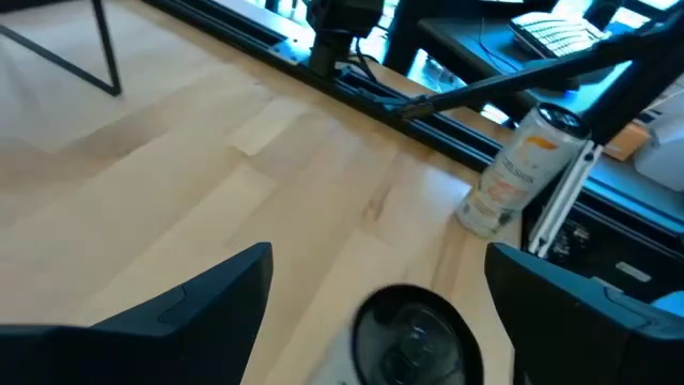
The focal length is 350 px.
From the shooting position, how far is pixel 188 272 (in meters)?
0.287

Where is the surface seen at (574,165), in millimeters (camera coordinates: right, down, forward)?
(284, -38, 425)

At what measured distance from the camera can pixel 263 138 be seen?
42.4 centimetres

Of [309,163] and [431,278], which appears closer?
[431,278]

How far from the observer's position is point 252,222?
1.108 ft

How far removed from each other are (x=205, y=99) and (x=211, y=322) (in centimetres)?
42.8

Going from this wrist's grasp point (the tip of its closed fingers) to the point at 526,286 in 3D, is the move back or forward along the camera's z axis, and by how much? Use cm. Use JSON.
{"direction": "back", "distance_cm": 2.5}

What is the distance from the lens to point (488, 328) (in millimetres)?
335

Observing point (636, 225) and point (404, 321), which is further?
point (636, 225)

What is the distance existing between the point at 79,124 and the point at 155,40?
8.16 inches

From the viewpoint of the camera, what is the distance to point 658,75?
35.5 cm

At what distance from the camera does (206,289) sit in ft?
0.240

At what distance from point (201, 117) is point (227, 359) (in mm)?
393

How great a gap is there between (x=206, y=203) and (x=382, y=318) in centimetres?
25.3

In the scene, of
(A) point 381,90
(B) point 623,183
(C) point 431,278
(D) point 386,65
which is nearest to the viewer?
(C) point 431,278

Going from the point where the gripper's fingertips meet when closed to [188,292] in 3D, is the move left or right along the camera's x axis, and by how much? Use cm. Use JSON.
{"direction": "left", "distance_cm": 4.3}

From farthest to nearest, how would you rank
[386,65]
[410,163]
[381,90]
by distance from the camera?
[386,65] → [381,90] → [410,163]

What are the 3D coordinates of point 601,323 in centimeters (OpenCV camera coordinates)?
(4.7, 2.3, 6.2)

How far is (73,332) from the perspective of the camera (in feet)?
0.131

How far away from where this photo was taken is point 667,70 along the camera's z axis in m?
0.350

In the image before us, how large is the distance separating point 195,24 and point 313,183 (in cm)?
36.8

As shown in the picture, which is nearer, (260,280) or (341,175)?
(260,280)

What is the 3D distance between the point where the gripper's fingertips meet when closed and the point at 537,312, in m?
0.046

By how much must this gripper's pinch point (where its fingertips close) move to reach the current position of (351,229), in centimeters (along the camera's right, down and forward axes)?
(-0.4, 1.6, 25.8)

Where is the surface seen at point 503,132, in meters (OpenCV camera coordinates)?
(0.279, -0.113, 0.606)

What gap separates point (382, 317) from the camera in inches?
5.43

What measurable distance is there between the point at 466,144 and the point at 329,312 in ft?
1.129
